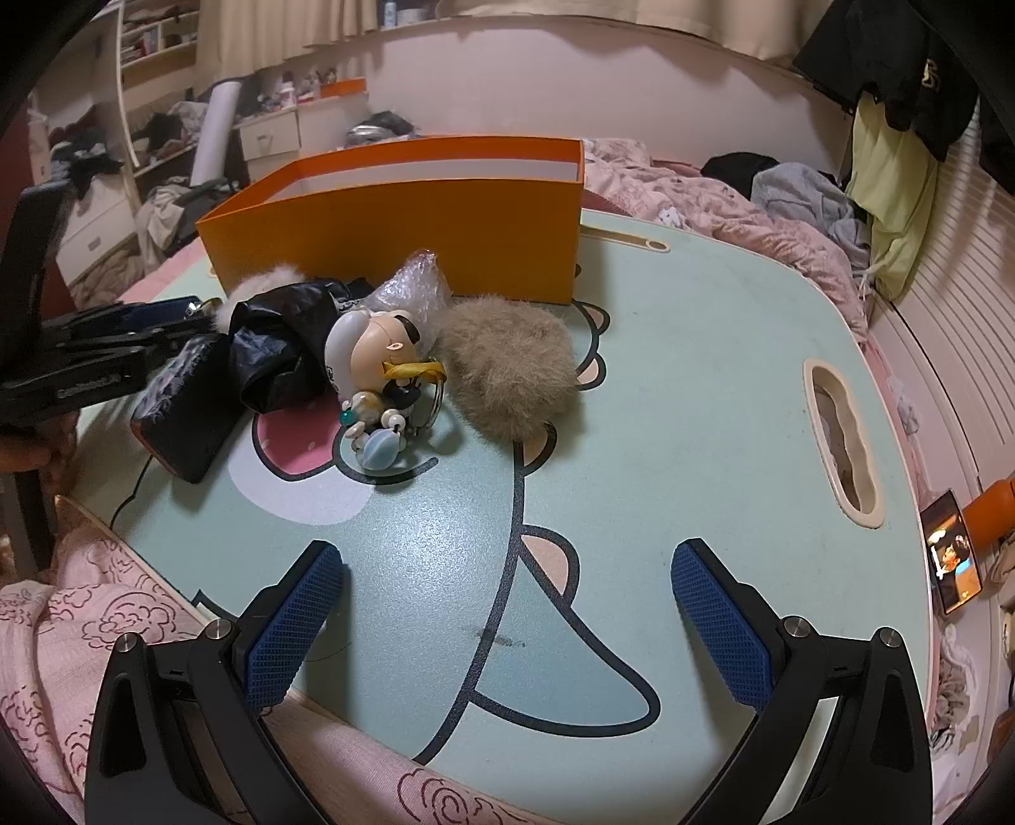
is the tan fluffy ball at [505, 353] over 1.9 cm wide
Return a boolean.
true
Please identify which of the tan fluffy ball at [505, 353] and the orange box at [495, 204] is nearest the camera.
the tan fluffy ball
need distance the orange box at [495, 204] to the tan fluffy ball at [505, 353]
about 8.0 cm
